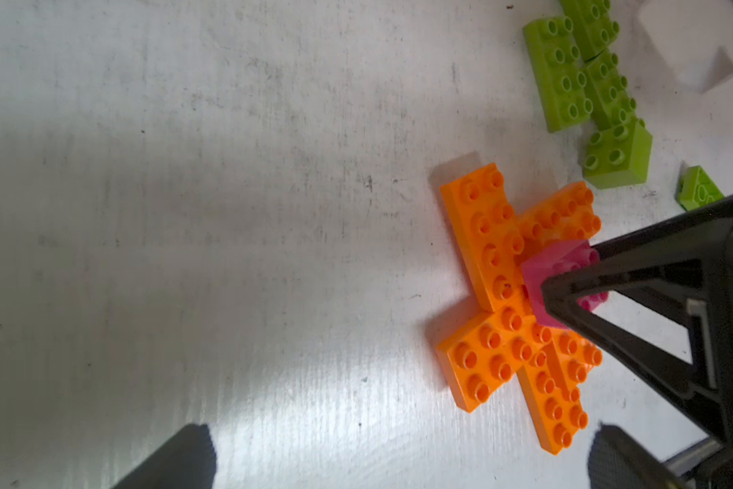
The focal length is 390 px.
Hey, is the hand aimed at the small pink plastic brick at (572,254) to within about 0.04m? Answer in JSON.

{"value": false}

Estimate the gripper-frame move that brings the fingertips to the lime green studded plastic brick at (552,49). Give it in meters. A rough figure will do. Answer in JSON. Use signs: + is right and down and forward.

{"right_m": 0.09, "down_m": -0.07, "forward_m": 0.19}

